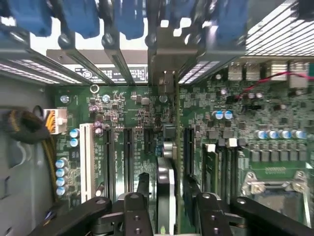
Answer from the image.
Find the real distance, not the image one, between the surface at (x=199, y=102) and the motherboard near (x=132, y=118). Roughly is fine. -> 7 centimeters
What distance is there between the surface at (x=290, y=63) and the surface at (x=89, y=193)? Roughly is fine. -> 22 centimeters
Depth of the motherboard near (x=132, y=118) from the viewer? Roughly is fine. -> 20 centimeters
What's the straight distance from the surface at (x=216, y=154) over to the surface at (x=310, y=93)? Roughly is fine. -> 13 centimeters
